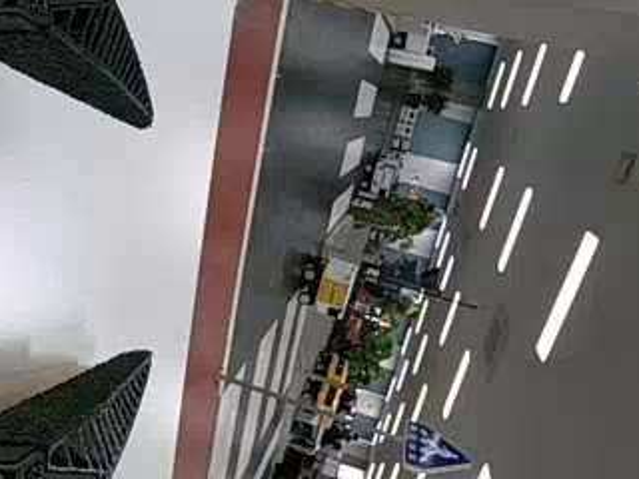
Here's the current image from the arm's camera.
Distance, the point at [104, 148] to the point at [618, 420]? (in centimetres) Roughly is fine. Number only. 329
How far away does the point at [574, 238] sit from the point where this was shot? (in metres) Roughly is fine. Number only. 4.06
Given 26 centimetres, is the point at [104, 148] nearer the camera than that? No
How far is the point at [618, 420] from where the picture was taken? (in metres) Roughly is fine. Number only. 2.64
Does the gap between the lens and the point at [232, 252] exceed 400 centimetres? No
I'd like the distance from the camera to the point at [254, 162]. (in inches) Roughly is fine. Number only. 124
